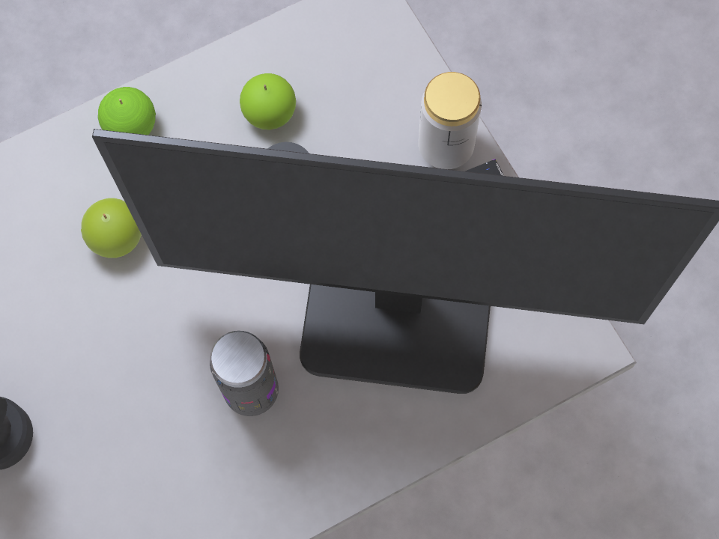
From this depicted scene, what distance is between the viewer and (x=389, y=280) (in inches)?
52.59

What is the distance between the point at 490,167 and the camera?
1.452 meters

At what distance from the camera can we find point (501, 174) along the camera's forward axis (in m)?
1.449

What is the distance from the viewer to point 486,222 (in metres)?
1.141

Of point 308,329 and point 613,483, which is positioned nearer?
point 308,329

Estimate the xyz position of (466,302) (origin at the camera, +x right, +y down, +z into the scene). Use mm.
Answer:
(120, 37, 1374)

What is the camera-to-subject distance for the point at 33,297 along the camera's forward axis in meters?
1.492

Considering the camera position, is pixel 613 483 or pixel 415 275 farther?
pixel 613 483

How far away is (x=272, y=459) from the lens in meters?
1.423

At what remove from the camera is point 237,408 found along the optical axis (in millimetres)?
1403

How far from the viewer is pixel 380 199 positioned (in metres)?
1.122

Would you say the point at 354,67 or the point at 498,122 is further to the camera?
the point at 498,122

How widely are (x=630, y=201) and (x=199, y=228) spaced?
449 mm

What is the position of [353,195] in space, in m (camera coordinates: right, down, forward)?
(-0.006, -0.068, 1.122)

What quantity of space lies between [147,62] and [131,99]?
0.941 m

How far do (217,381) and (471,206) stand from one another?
1.230 feet

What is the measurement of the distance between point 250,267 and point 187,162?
0.278 m
